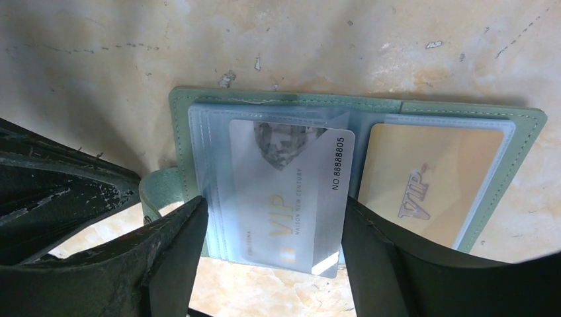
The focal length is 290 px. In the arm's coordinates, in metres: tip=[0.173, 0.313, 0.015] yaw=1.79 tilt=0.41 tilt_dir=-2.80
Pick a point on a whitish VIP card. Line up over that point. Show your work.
Whitish VIP card: at (291, 158)
Where the gripper would land: (273, 199)
Gap right in the image: about 0.009 m
Gap up in the image: about 0.029 m
Image right, in the arm's axes = (cos(yaw), sin(yaw)) = (cos(1.79), sin(1.79)) = (-0.217, 0.976)
Image up, in the arm's axes = (-sin(yaw), cos(yaw)) = (-0.976, -0.217)
Move = gap right * image right + gap up * image up = 0.009 * (-0.217, 0.976) + 0.029 * (-0.976, -0.217) = (-0.030, 0.002) m
Goal = tip + move = (0.173, 0.313) + (-0.030, 0.002) = (0.143, 0.315) m
Distance to move = sqrt((-0.030)^2 + 0.002^2) = 0.030 m
Lined up before moving (within 0.02 m)? 0.030 >= 0.02, so no
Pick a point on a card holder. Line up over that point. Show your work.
Card holder: at (528, 118)
Where the gripper would land: (273, 199)
Gap right in the image: about 0.113 m
Gap up in the image: about 0.047 m
Image right, in the arm's axes = (cos(yaw), sin(yaw)) = (cos(1.79), sin(1.79)) = (-0.217, 0.976)
Image up, in the arm's axes = (-sin(yaw), cos(yaw)) = (-0.976, -0.217)
Move = gap right * image right + gap up * image up = 0.113 * (-0.217, 0.976) + 0.047 * (-0.976, -0.217) = (-0.070, 0.100) m
Goal = tip + move = (0.173, 0.313) + (-0.070, 0.100) = (0.103, 0.413) m
Distance to move = sqrt((-0.070)^2 + 0.100^2) = 0.122 m
Lined up before moving (within 0.02 m)? 0.122 >= 0.02, so no
